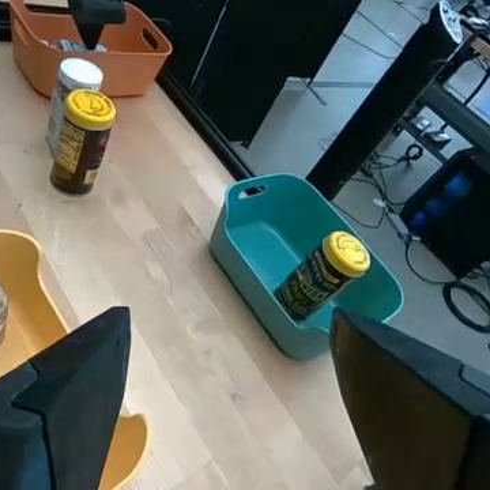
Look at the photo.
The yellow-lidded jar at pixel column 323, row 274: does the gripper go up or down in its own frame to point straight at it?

down

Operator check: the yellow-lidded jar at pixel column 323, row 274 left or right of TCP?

right

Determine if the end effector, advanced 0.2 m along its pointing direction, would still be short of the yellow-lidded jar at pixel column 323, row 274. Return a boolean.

true

